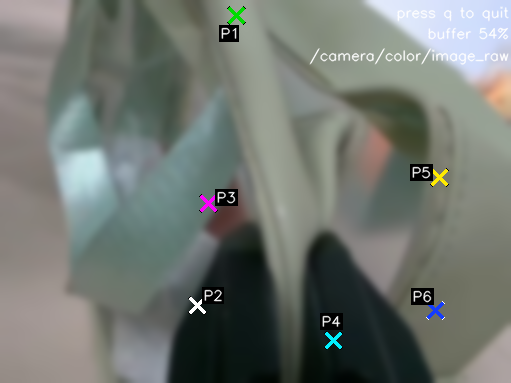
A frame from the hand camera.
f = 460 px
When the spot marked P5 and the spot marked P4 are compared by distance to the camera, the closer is the spot marked P4.
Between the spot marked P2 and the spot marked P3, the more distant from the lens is the spot marked P3.
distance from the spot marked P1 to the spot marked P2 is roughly 6 cm
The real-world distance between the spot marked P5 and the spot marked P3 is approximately 5 cm.
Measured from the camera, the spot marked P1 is 10 cm away.
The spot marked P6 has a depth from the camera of 10 cm.
